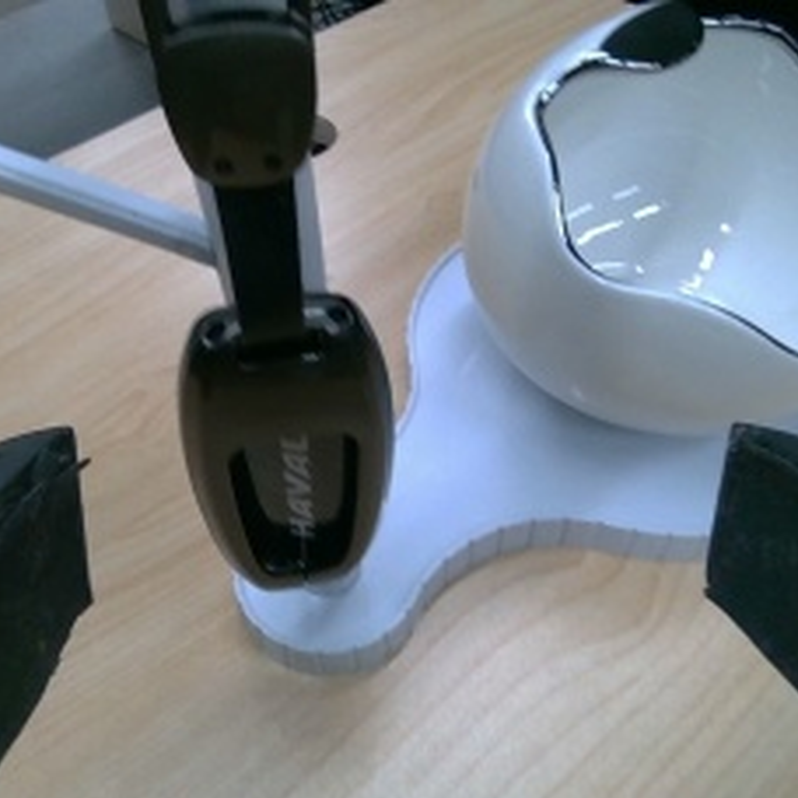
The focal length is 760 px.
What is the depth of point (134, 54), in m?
1.839
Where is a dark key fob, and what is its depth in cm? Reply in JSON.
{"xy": [285, 411], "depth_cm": 13.4}
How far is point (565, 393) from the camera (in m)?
0.227
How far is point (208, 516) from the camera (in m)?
0.158
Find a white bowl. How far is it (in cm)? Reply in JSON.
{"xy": [698, 211], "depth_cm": 27.3}
